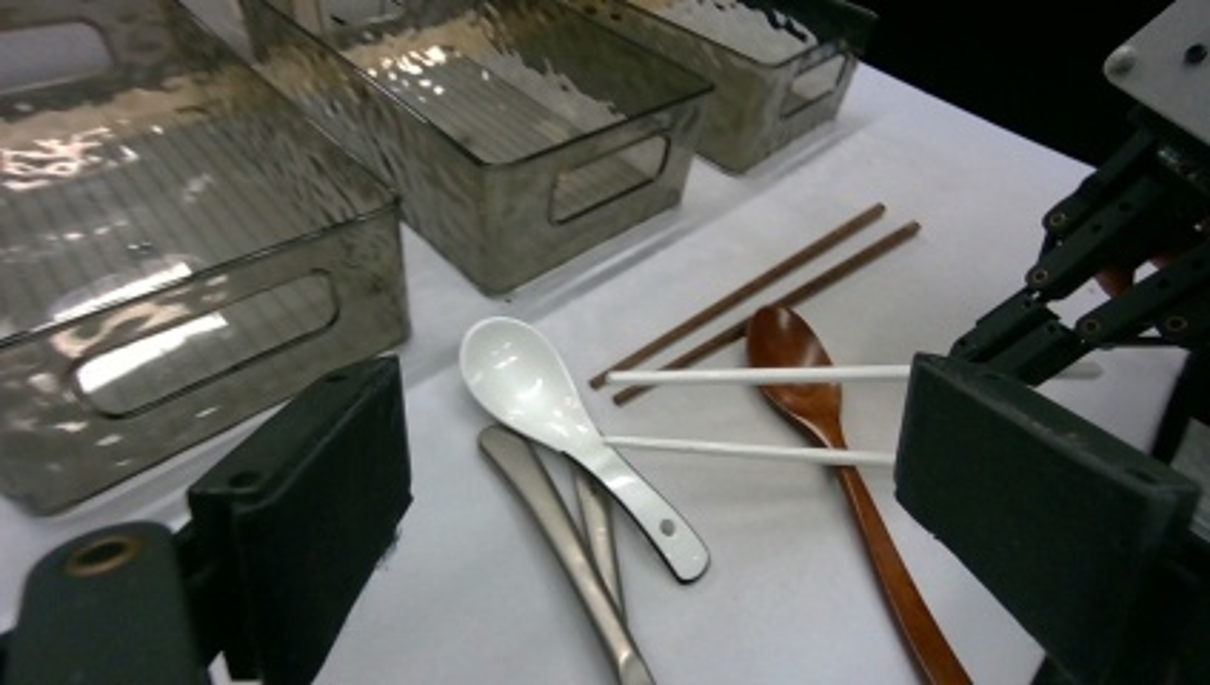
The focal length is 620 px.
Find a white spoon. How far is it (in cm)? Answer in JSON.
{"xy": [515, 372], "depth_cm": 26.6}
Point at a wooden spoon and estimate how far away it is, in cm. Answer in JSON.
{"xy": [783, 341], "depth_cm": 29.1}
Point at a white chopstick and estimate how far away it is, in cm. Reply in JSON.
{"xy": [837, 458], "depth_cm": 25.3}
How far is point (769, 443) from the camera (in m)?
0.273
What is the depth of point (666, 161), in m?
0.343
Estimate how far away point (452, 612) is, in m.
0.210
